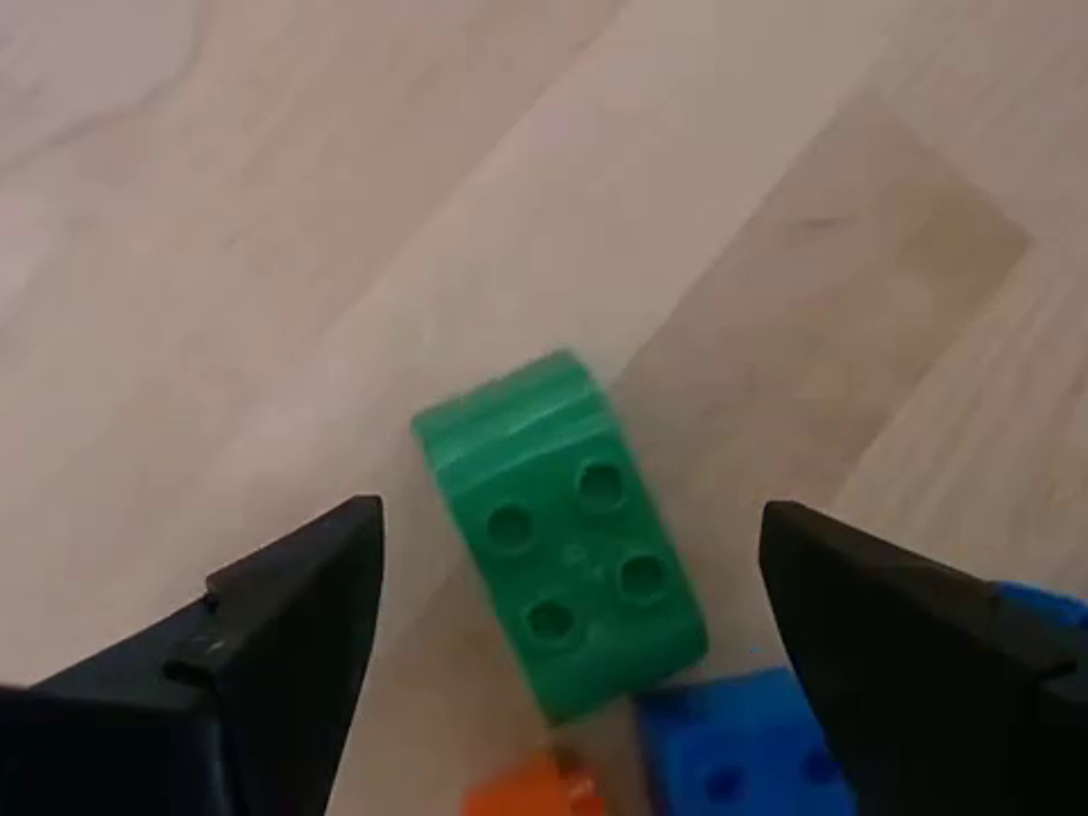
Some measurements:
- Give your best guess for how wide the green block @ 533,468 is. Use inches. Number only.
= 1.2
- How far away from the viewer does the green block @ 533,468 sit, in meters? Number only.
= 0.122
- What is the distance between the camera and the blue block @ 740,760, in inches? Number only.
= 4.9
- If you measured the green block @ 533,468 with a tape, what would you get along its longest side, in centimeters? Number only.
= 5.9
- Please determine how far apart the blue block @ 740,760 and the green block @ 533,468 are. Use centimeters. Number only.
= 6.1
